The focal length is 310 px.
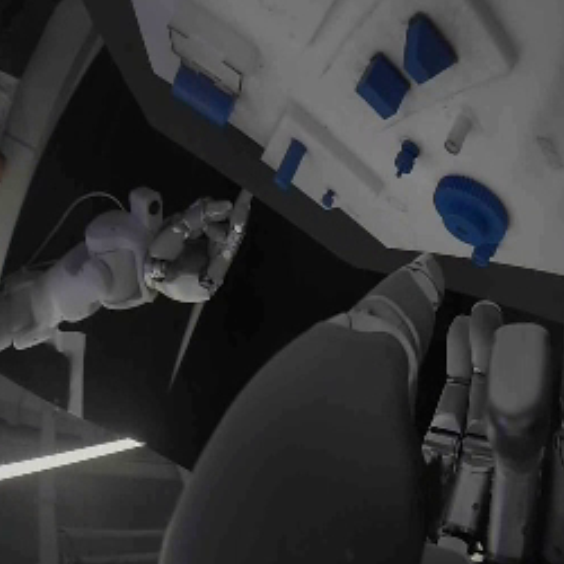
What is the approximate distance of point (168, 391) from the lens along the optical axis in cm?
145.6

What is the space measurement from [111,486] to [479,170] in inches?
124.20

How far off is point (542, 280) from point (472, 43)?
204 mm

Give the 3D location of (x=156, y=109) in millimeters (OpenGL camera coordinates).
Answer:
(-246, 263, -560)

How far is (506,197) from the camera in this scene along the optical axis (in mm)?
168

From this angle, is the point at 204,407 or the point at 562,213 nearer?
the point at 562,213

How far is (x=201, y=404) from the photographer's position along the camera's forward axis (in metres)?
1.416

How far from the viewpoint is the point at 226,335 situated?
4.614 feet

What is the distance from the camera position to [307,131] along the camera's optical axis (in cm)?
26.6

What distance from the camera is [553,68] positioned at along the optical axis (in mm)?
83

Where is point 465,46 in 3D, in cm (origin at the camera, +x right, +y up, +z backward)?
(6.8, 8.4, -10.2)

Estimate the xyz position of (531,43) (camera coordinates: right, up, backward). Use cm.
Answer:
(8.8, 8.4, -8.4)

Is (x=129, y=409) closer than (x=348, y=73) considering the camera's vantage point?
No

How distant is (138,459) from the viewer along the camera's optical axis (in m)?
2.679

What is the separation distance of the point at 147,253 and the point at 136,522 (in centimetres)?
270.9

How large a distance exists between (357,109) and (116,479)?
3134 millimetres

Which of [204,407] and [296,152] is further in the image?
[204,407]

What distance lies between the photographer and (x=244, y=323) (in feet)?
4.462

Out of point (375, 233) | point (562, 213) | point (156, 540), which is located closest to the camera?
point (562, 213)

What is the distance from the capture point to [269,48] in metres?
0.211

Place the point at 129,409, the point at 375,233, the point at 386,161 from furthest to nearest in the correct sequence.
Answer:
the point at 129,409
the point at 375,233
the point at 386,161

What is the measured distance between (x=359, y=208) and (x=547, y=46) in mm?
305

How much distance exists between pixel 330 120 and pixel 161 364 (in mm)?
1433
